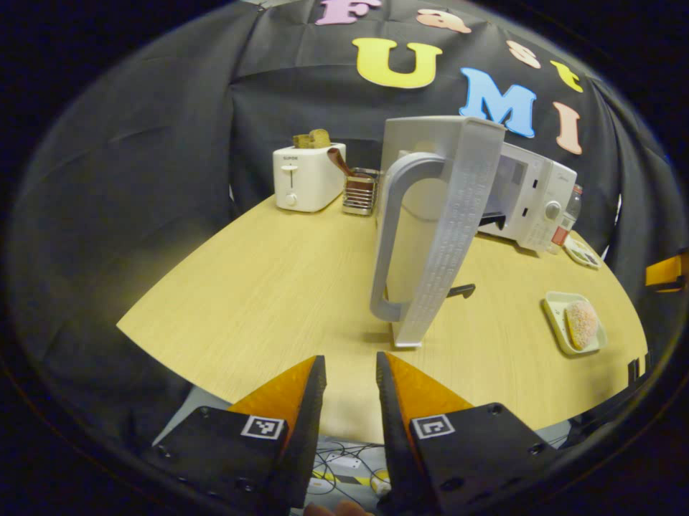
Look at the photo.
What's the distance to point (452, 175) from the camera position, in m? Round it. 0.12
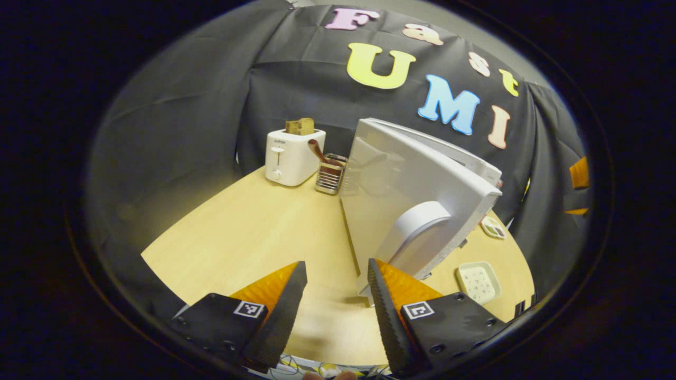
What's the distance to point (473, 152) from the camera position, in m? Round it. 0.75
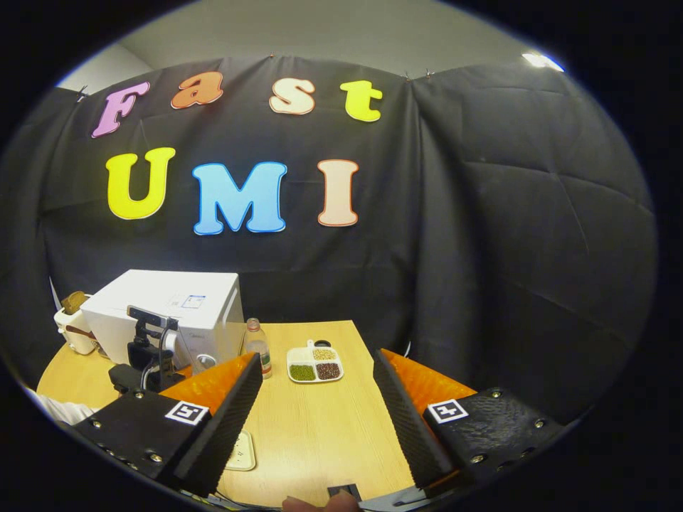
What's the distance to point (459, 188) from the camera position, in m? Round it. 0.69
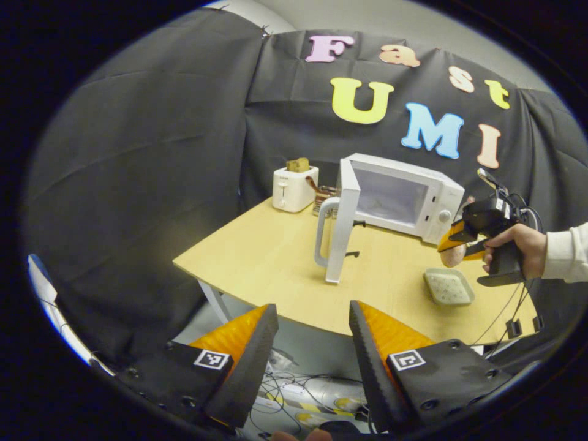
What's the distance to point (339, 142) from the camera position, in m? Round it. 0.99
